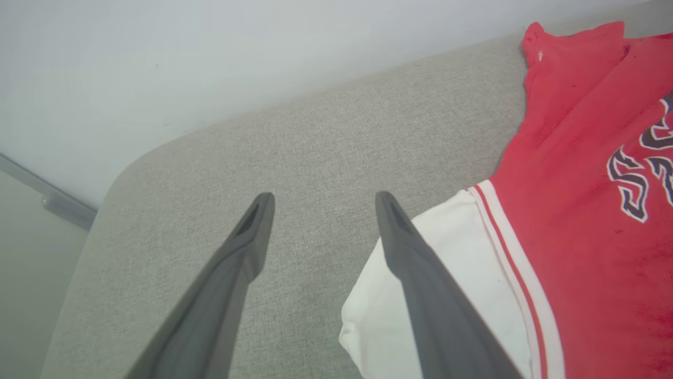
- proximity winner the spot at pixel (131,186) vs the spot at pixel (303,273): The spot at pixel (303,273)
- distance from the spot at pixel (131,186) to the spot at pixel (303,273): 290 mm
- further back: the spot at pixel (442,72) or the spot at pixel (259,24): The spot at pixel (259,24)
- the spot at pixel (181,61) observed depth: 438 mm
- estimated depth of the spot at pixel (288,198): 255 mm
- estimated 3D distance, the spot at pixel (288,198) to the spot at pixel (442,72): 258 mm
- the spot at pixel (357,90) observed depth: 348 mm
